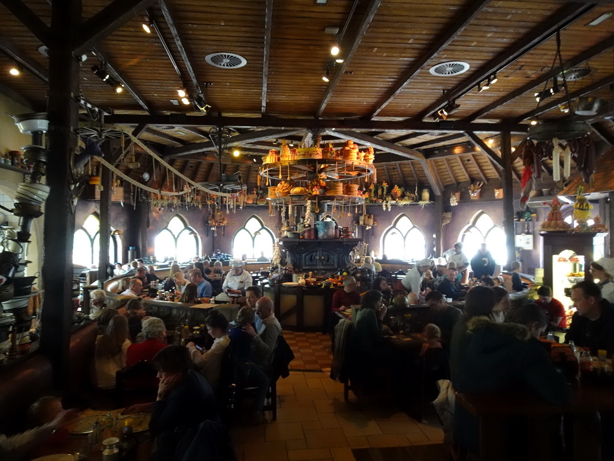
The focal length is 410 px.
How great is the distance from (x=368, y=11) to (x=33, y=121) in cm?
355

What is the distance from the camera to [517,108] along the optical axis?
8.40m

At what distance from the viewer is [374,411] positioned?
191 inches

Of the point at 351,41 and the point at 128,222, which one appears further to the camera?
the point at 128,222

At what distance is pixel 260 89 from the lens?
23.5 ft

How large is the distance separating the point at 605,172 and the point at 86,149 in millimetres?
10502

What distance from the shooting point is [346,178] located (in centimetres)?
1073

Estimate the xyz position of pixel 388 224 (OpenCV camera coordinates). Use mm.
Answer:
(3463, -241, 17297)

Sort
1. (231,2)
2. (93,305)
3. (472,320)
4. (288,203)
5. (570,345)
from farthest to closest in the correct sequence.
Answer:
(288,203), (93,305), (231,2), (570,345), (472,320)

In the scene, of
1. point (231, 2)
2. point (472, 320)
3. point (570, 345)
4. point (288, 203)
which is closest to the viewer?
point (472, 320)

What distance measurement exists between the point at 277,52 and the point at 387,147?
22.6 feet

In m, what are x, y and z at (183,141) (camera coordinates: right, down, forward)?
(-4.02, -2.90, 13.34)

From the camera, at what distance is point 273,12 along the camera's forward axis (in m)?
4.75

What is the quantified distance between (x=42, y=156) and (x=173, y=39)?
260 cm

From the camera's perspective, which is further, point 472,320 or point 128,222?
point 128,222

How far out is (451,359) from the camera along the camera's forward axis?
333cm

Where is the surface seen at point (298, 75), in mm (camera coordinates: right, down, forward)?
(-139, -2484, 6551)

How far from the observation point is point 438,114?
8.18 m

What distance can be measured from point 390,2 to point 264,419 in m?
4.85

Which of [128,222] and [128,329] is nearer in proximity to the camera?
[128,329]

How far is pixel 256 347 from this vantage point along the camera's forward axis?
4523 mm

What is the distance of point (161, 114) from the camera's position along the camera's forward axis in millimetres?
8523

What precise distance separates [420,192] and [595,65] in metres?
10.4
